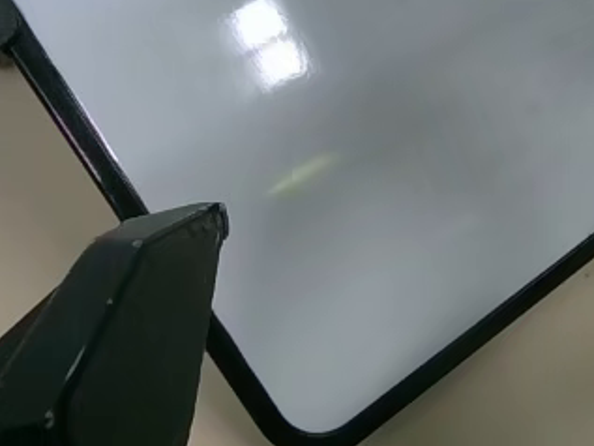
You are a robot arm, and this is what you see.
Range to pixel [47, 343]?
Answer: Roughly 6.9 centimeters from the viewpoint.
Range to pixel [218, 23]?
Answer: Roughly 14.5 centimeters from the viewpoint.
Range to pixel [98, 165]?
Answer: Roughly 14.2 centimeters from the viewpoint.
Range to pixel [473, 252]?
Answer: Roughly 15.3 centimeters from the viewpoint.
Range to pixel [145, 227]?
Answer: Roughly 9.1 centimeters from the viewpoint.
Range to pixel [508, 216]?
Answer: Roughly 15.4 centimeters from the viewpoint.
